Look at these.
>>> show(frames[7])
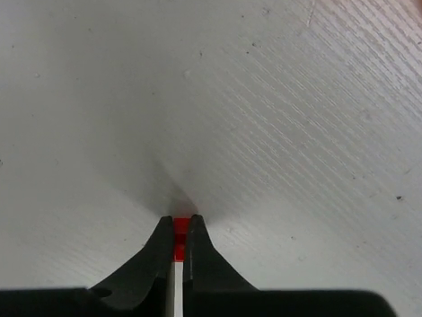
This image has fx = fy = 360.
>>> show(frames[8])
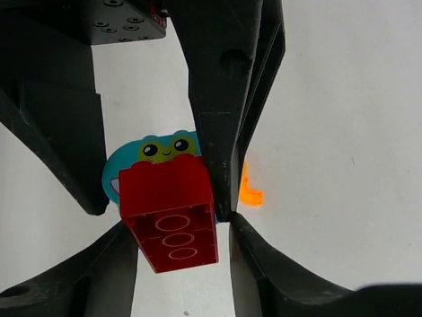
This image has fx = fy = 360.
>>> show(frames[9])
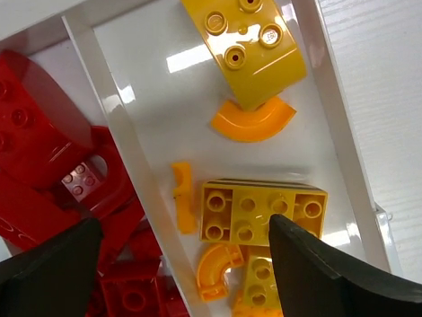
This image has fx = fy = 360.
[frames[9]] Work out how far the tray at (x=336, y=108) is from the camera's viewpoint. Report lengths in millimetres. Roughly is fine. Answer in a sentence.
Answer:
From where the picture was taken, the tray at (x=336, y=108) is about 167mm away.
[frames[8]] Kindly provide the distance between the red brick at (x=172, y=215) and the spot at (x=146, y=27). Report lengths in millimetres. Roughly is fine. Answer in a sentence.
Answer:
distance from the red brick at (x=172, y=215) to the spot at (x=146, y=27) is roughly 76mm
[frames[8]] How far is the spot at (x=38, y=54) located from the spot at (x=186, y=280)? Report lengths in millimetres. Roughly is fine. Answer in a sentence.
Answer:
distance from the spot at (x=38, y=54) to the spot at (x=186, y=280) is roughly 287mm
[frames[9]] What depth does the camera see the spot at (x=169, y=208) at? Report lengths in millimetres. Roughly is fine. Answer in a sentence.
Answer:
The spot at (x=169, y=208) is at a depth of 202mm.
